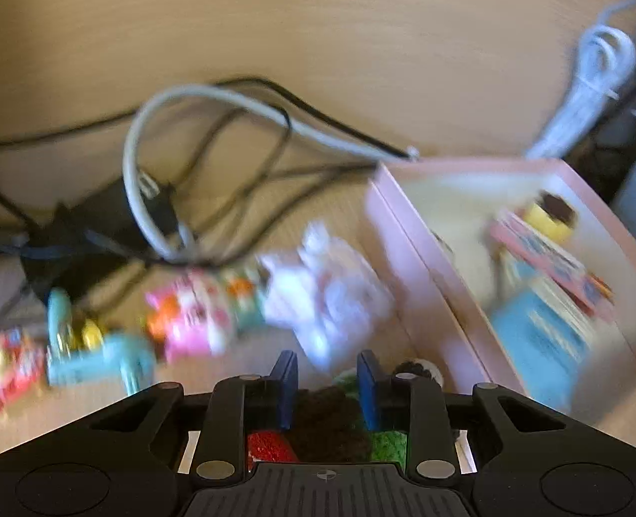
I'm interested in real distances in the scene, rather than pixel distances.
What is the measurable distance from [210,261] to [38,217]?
17.8cm

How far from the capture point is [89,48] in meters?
0.19

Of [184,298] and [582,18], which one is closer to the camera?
[184,298]

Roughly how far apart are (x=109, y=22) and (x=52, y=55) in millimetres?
48

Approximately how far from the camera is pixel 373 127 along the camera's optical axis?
11.78 inches

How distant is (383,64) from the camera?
0.26 metres

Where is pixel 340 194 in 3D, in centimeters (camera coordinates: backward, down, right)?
(-31.9, -5.5, 2.0)

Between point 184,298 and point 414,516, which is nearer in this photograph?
point 414,516

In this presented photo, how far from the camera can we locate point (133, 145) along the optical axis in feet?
0.61

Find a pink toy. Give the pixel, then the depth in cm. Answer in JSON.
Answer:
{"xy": [189, 316], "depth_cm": 19.0}

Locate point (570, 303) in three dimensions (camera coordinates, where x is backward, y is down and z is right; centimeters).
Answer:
(-20.4, 2.9, 16.6)

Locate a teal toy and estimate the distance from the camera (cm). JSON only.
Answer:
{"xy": [94, 361], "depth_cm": 17.9}

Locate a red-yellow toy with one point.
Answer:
(7,377)

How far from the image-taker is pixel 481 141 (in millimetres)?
335

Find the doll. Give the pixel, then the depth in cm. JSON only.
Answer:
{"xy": [328, 421], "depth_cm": 14.7}

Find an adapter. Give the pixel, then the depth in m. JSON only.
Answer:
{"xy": [88, 235], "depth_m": 0.195}

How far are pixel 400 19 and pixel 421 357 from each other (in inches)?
9.39

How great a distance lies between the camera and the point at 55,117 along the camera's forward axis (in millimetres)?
211

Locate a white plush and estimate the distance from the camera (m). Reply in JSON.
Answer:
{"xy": [328, 295], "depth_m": 0.204}

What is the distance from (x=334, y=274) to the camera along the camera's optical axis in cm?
21.2

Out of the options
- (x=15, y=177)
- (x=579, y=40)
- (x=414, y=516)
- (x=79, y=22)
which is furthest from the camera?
(x=579, y=40)

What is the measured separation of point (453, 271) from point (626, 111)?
1.188 ft

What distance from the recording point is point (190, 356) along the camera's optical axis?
0.21m
